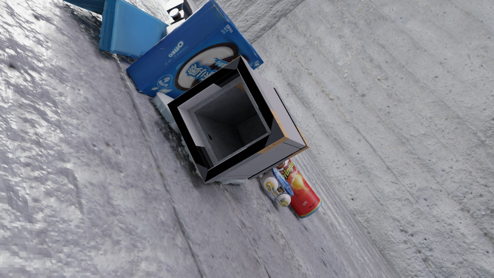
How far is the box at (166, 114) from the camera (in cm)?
68.1
